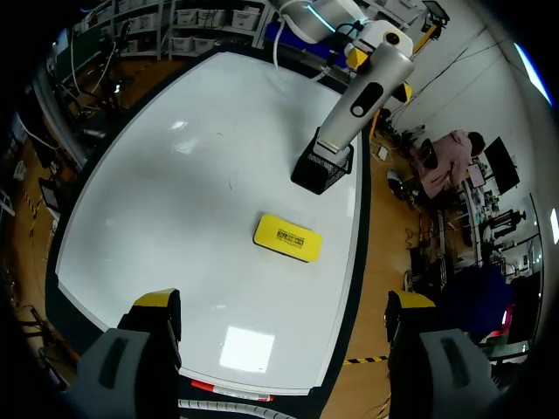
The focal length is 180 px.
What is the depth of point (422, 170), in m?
1.242
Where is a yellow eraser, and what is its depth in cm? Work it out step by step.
Location: (276, 235)
Edges: (258, 227), (319, 251)
Size in the image = sqrt((319 - 258)**2 + (251 - 227)**2) = 66 px
Physical size ~ 10.9 cm
Depth = focal length * physical size / size in the image = 180 * 10.9 / 66 = 29.7 cm
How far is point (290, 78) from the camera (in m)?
0.503
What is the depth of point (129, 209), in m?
0.239
